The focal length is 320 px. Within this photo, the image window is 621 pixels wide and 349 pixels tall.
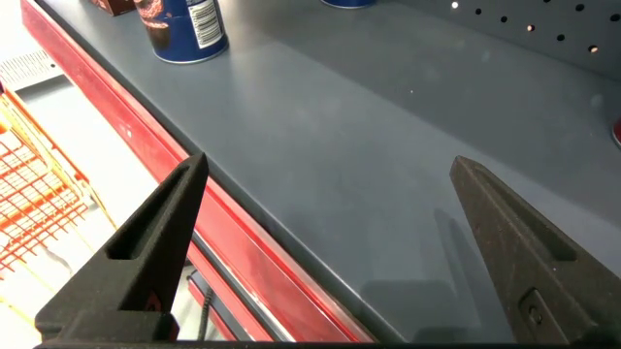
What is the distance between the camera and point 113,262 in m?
0.076
